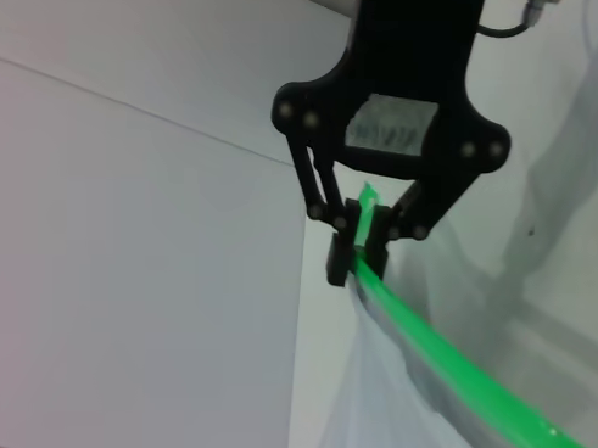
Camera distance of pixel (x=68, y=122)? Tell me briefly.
Roughly 27.8 in from the viewpoint.

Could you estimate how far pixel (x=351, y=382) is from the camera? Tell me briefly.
Estimated at 18.5 in.

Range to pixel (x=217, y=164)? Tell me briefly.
Estimated at 30.0 in.

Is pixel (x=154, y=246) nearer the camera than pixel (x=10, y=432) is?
No

